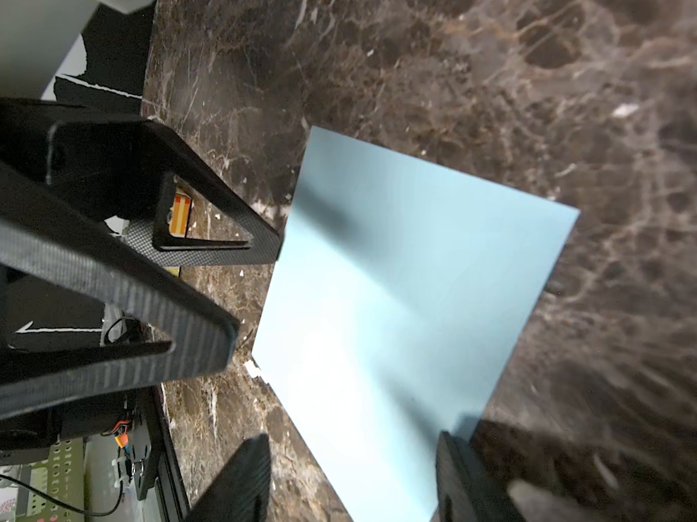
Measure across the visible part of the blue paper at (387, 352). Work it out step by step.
Actual span ~ 11.9 cm
Opposite edges: (341, 500), (446, 168)
Span in the image = sqrt((446 - 341)**2 + (500 - 168)**2) = 348 px
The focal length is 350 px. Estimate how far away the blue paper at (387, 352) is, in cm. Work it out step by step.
Depth = focal length * actual span / span in the image = 350 * 11.9 / 348 = 12.0 cm
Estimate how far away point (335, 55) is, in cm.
15.3
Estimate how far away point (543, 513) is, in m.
0.08
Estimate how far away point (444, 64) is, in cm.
11.0
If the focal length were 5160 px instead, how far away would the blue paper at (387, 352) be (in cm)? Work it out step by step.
Depth = focal length * actual span / span in the image = 5160 * 11.9 / 348 = 176.4 cm
